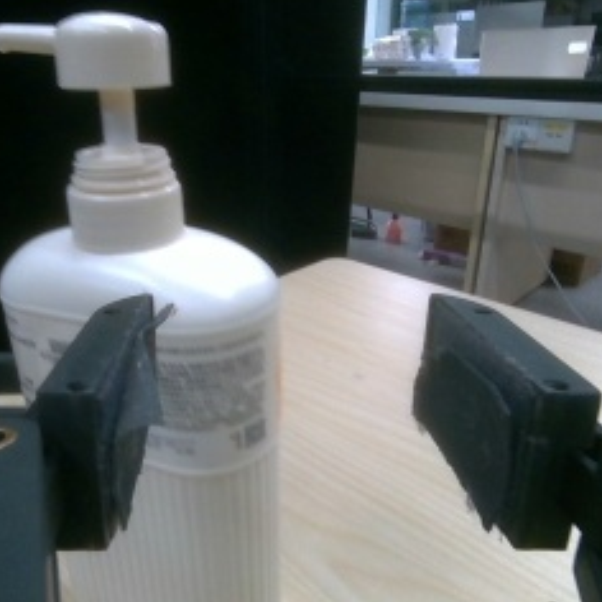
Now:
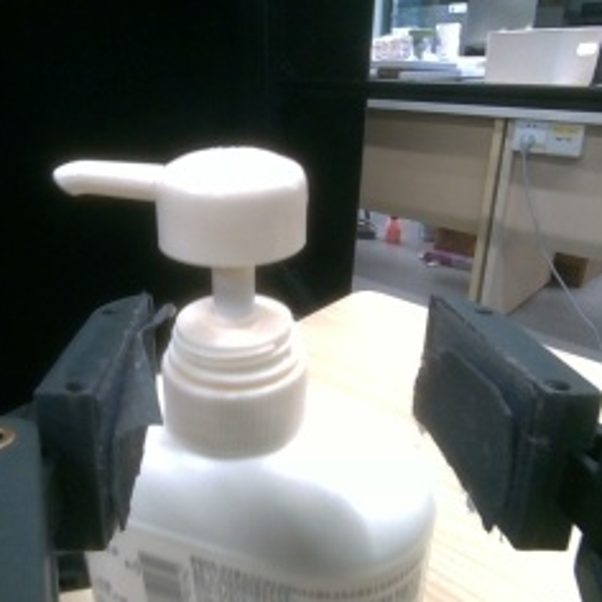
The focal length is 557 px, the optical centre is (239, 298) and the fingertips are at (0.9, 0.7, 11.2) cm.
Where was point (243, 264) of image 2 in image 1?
[115, 88]
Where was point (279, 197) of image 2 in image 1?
[143, 36]
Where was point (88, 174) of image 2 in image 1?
[8, 32]
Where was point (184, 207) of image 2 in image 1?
[70, 42]
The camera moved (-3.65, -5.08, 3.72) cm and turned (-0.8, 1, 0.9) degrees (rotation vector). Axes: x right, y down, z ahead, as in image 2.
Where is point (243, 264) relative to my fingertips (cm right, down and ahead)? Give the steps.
In image 1: (115, 88)
Lens distortion: small
With the camera's turn undone = (115, 88) rotated by (0.8, -1, -0.9) degrees = (101, 80)
Shift in y = 80 - 264 = -184 px
Pixels from centre = 80 - 298 = -218 px
Depth = (focal length · move down - pixels from centre · move ahead) / shift = (557 · (-5.08) - (-218) · 3.72) / (-184) = (-2829.56 - (-810.96)) / (-184) = -2018.6 / (-184) = 11.0 cm
Right of the camera = (x - centre x) · depth / focal length = (243 - 239) · 11.0 / 557 = 0.1 cm
Down from the camera = (y - centre y) · depth / focal length = (264 - 298) · 11.0 / 557 = -0.7 cm
From the fingertips = (right, down, depth) - fingertips = (0.1, -0.7, 11.0) - (0.9, 0.7, 11.2) = (-0.8, -1.4, -0.2) cm
Between the fingers? maybe
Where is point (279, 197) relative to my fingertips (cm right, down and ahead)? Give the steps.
In image 1: (143, 36)
Lens distortion: small
With the camera's turn undone = (143, 36) rotated by (0.8, -1, -0.9) degrees = (128, 27)
Shift in y = 27 - 197 = -170 px
Pixels from centre = 27 - 298 = -271 px
Depth = (focal length · move down - pixels from centre · move ahead) / shift = (557 · (-5.08) - (-271) · 3.72) / (-170) = (-2829.56 - (-1008.12)) / (-170) = -1821.44 / (-170) = 10.7 cm
Right of the camera = (x - centre x) · depth / focal length = (279 - 239) · 10.7 / 557 = 0.8 cm
Down from the camera = (y - centre y) · depth / focal length = (197 - 298) · 10.7 / 557 = -1.9 cm
From the fingertips = (right, down, depth) - fingertips = (0.8, -1.9, 10.7) - (0.9, 0.7, 11.2) = (-0.1, -2.6, -0.5) cm
Between the fingers? no
